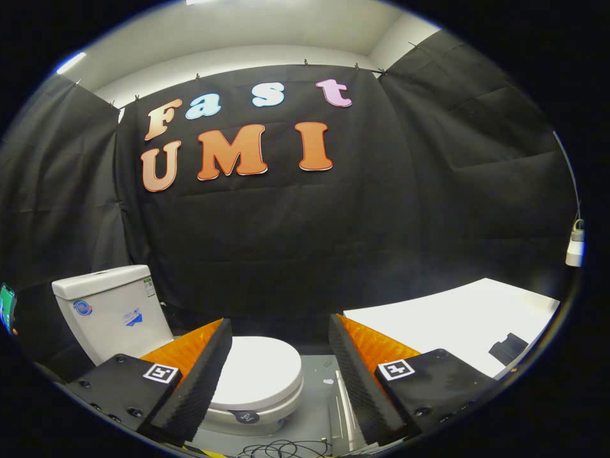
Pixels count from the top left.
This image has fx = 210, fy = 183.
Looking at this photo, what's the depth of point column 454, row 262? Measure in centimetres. 110
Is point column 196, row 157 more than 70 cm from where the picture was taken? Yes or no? Yes
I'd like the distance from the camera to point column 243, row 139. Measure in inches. 42
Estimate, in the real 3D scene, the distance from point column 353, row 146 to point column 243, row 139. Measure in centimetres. 65
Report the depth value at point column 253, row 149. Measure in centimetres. 107
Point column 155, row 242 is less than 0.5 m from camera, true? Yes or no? No
